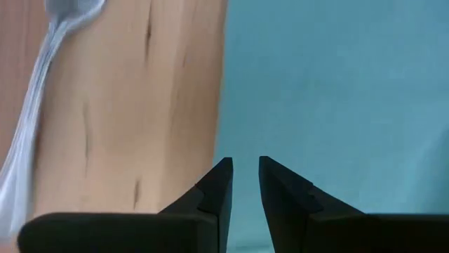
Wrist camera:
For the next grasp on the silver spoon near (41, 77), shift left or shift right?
left
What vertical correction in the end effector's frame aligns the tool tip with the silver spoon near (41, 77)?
up 1.6 inches
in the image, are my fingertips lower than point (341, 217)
no
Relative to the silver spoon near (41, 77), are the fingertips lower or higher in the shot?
lower
